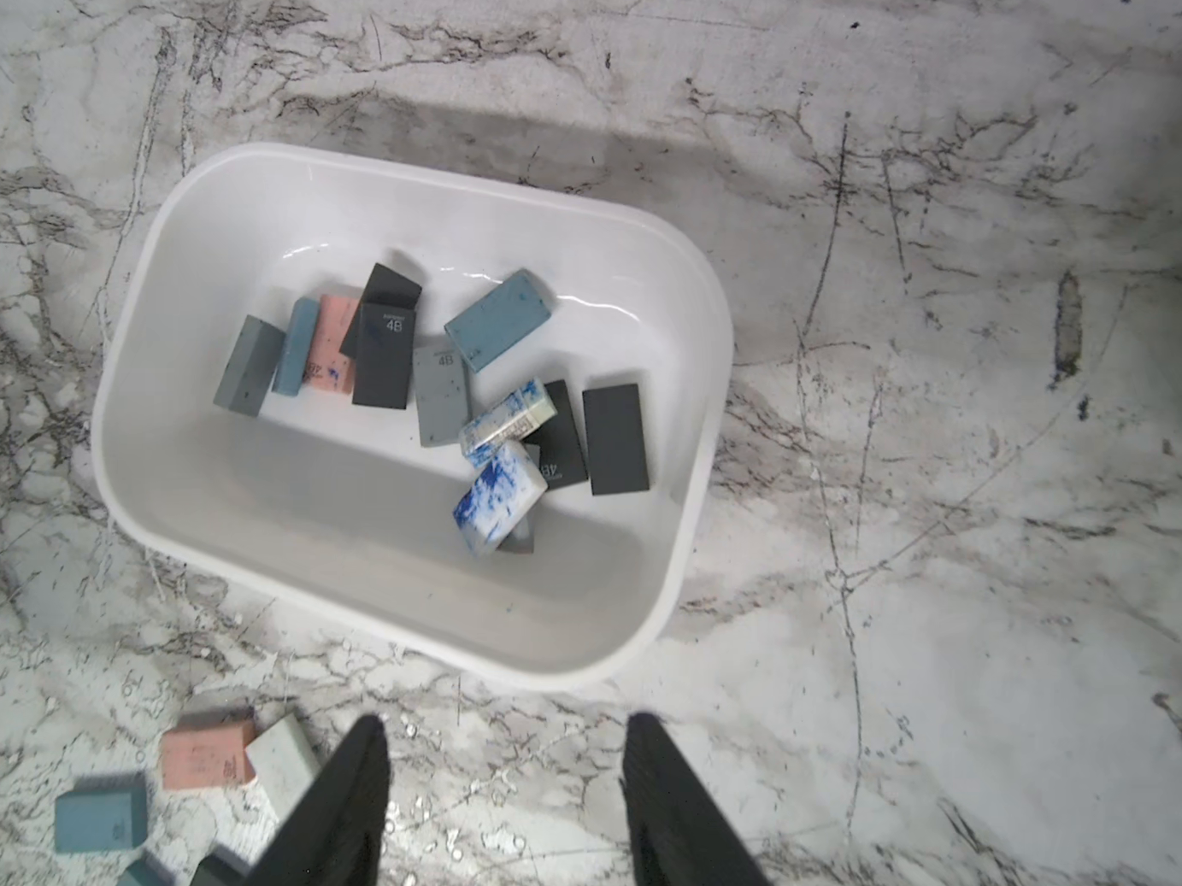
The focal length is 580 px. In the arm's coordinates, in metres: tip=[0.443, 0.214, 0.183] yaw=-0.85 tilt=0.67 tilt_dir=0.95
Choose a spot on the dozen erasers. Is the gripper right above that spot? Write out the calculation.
Dozen erasers: pixel (443, 400)
Spot straight below the gripper: (566, 645)
Gap right in the image ≈ -0.060 m
Gap up in the image ≈ 0.095 m
Image right, in the arm's axes = (cos(yaw), sin(yaw)) = (cos(-0.85), sin(-0.85)) = (0.660, -0.751)
Image up, in the arm's axes = (-sin(yaw), cos(yaw)) = (0.751, 0.660)
Move = gap right * image right + gap up * image up = -0.060 * (0.660, -0.751) + 0.095 * (0.751, 0.660) = (0.032, 0.108) m
New position = tip + move = (0.443, 0.214) + (0.032, 0.108) = (0.475, 0.322) m
Length of the move = sqrt(0.032^2 + 0.108^2) = 0.113 m
Lined up (within 0.02 m)? 0.113 >= 0.02, so no
